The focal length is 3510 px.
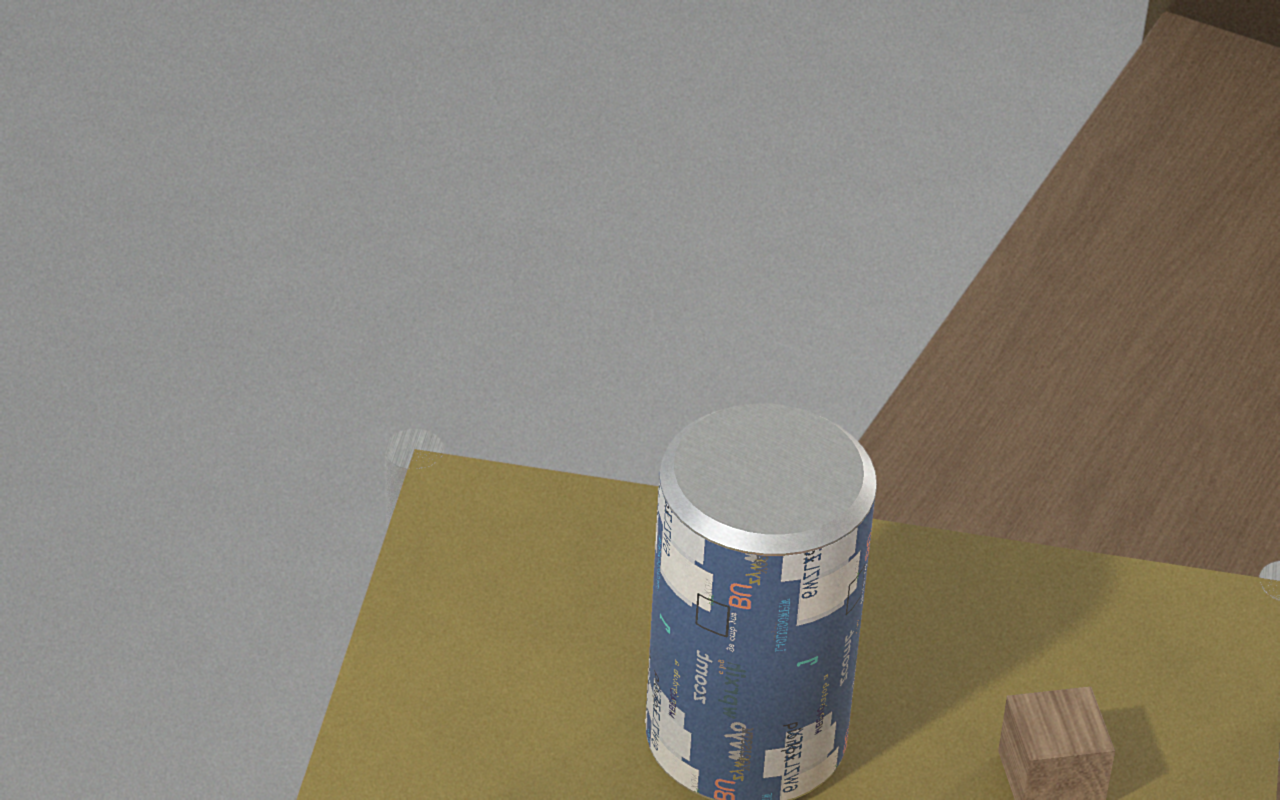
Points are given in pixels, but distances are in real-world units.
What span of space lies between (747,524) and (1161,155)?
100.7 centimetres

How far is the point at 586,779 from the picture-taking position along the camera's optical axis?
1.133 metres

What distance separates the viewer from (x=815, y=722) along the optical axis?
1104mm

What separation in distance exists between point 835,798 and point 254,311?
2206 millimetres

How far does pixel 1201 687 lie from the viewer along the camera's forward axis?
1173 millimetres

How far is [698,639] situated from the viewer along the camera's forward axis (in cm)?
107.9

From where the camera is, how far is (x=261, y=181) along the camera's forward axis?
342.8 centimetres

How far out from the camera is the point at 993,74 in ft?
11.812

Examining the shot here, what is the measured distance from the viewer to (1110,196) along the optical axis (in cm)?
197.4

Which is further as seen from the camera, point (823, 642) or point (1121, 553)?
point (1121, 553)

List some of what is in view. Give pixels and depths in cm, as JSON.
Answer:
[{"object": "block", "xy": [1056, 746], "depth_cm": 111.3}]

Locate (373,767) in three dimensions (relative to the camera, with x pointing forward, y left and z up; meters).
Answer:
(1.134, 0.086, -0.119)

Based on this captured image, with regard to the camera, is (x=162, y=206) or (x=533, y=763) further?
(x=162, y=206)

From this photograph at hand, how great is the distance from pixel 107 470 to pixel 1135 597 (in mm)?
2022

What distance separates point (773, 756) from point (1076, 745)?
97mm

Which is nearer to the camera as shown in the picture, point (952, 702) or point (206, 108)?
point (952, 702)

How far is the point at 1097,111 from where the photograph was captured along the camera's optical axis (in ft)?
6.667

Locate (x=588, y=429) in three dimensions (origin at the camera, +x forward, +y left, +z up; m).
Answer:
(3.183, 0.047, -0.027)
